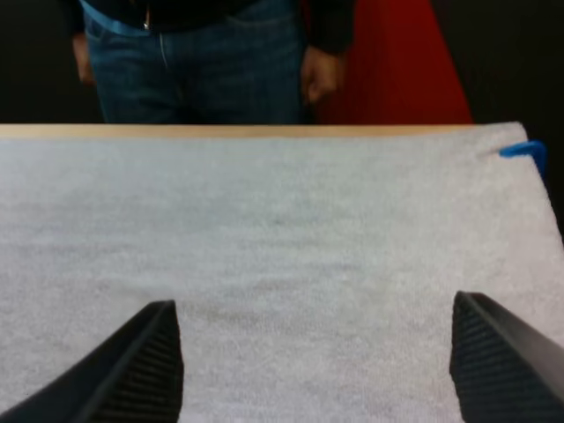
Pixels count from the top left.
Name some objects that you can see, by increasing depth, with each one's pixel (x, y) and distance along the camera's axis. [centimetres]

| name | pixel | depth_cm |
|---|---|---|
| light gray cloth | [308, 279] | 52.7 |
| blue plastic clamp | [536, 149] | 65.7 |

